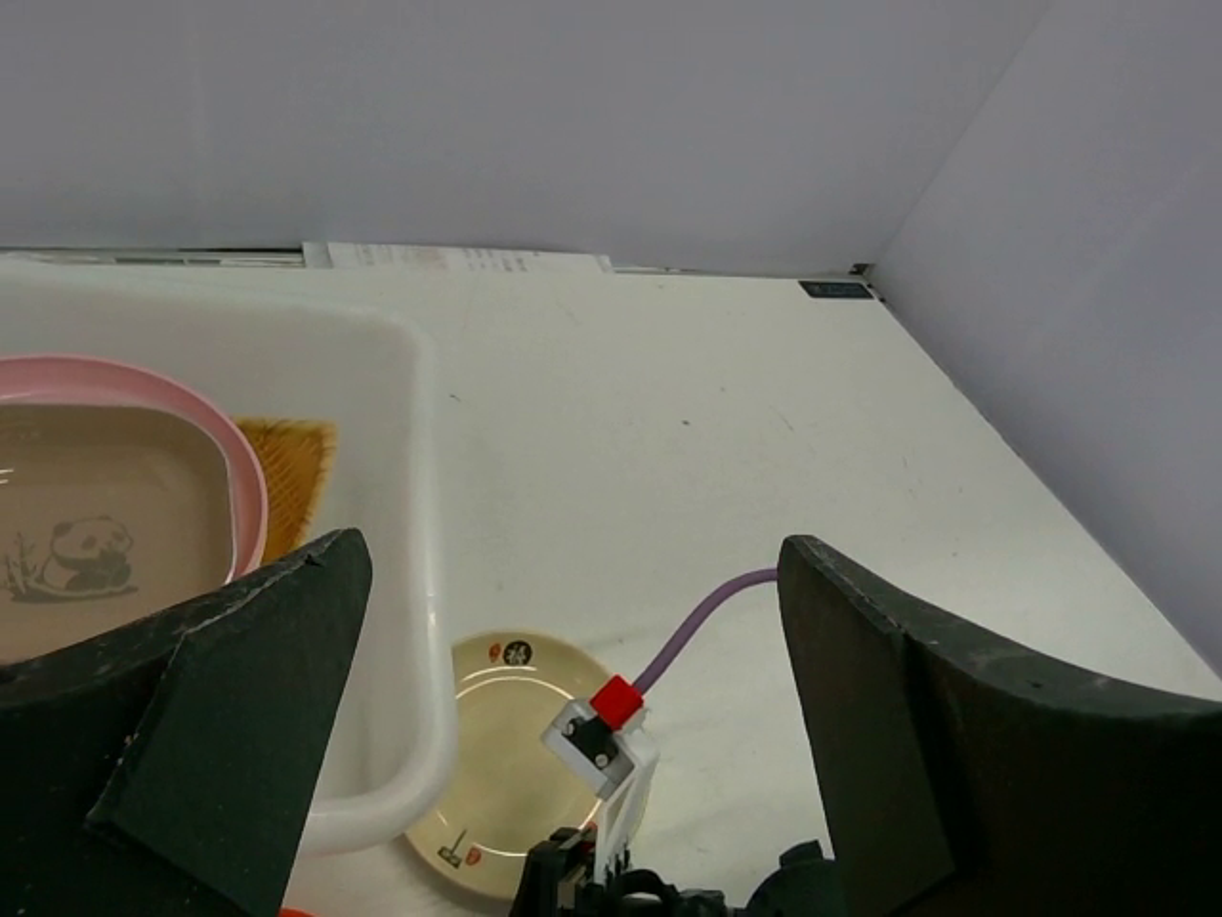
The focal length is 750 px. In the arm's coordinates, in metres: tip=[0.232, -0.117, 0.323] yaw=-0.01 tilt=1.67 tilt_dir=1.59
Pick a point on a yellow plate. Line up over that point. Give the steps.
Yellow plate: pixel (510, 791)
Spot straight below the gripper: below the picture
Offset right in the picture ≈ 0.053 m
Offset up in the picture ≈ 0.073 m
Picture right, in the arm's axes = (cos(yaw), sin(yaw)) = (cos(-0.01), sin(-0.01)) = (1.000, -0.010)
Picture up, in the arm's axes = (-sin(yaw), cos(yaw)) = (0.010, 1.000)
Move = offset right · picture right + offset up · picture up = 0.053 · (1.000, -0.010) + 0.073 · (0.010, 1.000) = (0.054, 0.072) m
Goal = tip + move = (0.232, -0.117) + (0.054, 0.072) = (0.286, -0.045) m
Length of the move = √(0.054² + 0.072²) = 0.090 m
Lined up before moving (within 0.02 m)? 0.090 ≥ 0.02, so no
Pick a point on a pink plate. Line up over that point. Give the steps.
Pink plate: pixel (48, 377)
Spot straight below the gripper: below the picture
Offset right in the picture ≈ -0.241 m
Offset up in the picture ≈ 0.227 m
Picture right, in the arm's axes = (cos(yaw), sin(yaw)) = (cos(-0.01), sin(-0.01)) = (1.000, -0.010)
Picture up, in the arm's axes = (-sin(yaw), cos(yaw)) = (0.010, 1.000)
Move = offset right · picture right + offset up · picture up = -0.241 · (1.000, -0.010) + 0.227 · (0.010, 1.000) = (-0.239, 0.229) m
Goal = tip + move = (0.232, -0.117) + (-0.239, 0.229) = (-0.007, 0.112) m
Length of the move = √((-0.239)² + 0.229²) = 0.331 m
Lined up before moving (within 0.02 m)? 0.331 ≥ 0.02, so no
